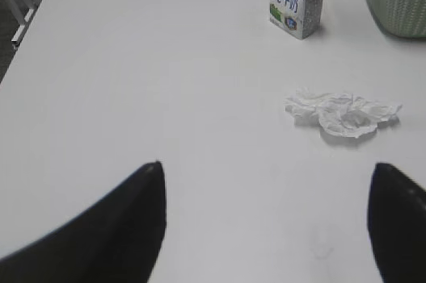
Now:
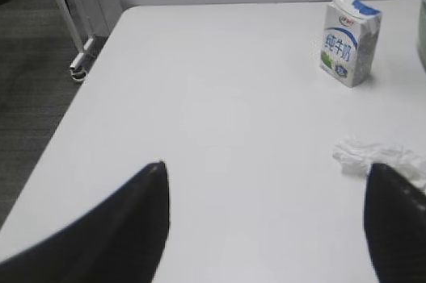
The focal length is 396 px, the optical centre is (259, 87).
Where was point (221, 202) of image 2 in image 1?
[173, 165]
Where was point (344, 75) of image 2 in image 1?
[294, 27]
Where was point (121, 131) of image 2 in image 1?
[62, 101]
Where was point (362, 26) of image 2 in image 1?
out of view
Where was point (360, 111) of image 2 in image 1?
[311, 63]
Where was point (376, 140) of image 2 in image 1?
[327, 90]
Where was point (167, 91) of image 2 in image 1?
[109, 56]
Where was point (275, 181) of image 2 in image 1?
[228, 139]
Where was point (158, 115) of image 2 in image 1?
[101, 82]
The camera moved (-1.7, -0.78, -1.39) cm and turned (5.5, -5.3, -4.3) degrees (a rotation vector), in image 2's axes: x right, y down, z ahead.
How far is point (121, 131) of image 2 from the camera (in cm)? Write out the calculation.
In image 1: (62, 101)
Lens distortion: small
Without the rotation = (62, 101) rotated by (-5.5, 5.3, 4.3) degrees = (103, 125)
Parallax in x = 103 − 121 = -18 px
Pixels from centre = 103 − 259 = -156 px
Depth = (focal length × move right − pixels from centre × move ahead) / parallax = (396 × (-1.7) − (-156) × (-1.39)) / (-18) = (-673.2 − 216.84) / (-18) = -890.04 / (-18) = 49.4 cm
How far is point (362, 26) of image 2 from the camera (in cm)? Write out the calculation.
In image 1: out of view, so can't triangulate
Estimated depth ≈ 48.3 cm
